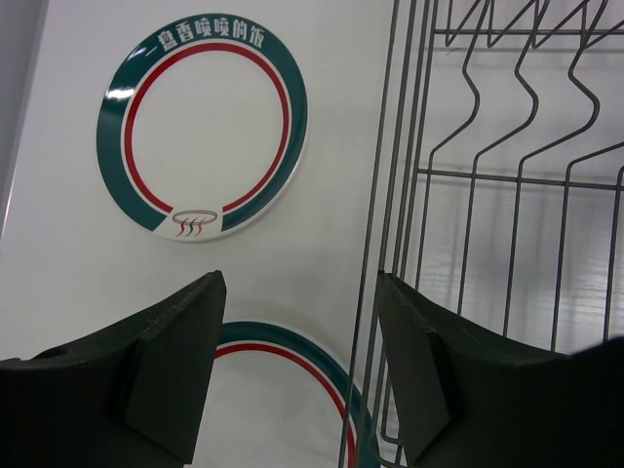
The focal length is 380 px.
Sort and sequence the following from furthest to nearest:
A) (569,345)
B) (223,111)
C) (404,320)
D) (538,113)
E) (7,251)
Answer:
(7,251)
(223,111)
(538,113)
(569,345)
(404,320)

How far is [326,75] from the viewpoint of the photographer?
1.065 ft

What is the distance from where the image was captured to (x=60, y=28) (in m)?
0.40

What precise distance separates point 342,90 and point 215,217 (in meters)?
0.15

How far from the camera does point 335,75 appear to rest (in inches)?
12.72

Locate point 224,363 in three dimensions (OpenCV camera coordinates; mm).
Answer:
(-74, 105, 310)

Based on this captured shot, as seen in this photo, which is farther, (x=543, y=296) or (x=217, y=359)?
(x=217, y=359)

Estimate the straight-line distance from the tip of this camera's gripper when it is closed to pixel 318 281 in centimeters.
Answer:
15.9

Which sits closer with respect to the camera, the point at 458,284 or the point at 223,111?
the point at 458,284

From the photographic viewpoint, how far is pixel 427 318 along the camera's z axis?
93mm

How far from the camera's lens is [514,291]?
10.86 inches

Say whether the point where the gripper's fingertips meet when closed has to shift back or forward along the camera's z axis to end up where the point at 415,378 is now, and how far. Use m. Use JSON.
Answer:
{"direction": "back", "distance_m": 0.060}

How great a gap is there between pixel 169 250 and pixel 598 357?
340 millimetres

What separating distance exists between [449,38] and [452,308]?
8.46 inches

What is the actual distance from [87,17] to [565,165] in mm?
466

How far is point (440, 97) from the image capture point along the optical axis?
0.30 meters

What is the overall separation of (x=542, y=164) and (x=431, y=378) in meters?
0.27

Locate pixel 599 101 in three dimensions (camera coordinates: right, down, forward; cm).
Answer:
(20.9, -9.7, 27.8)

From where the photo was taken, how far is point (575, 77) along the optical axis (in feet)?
0.93

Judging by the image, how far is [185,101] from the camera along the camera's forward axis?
13.66 inches

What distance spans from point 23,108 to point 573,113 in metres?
0.51

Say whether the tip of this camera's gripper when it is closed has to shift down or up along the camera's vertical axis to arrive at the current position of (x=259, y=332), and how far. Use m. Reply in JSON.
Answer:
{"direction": "down", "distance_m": 0.061}

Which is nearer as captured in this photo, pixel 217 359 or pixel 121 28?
pixel 217 359

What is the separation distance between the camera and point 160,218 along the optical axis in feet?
1.08

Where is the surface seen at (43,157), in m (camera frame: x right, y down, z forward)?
(-0.274, -0.077, 0.380)

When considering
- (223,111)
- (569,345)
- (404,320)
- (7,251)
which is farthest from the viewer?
(7,251)

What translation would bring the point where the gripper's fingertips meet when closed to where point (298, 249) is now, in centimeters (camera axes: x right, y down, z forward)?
(-0.7, -0.6, 16.3)
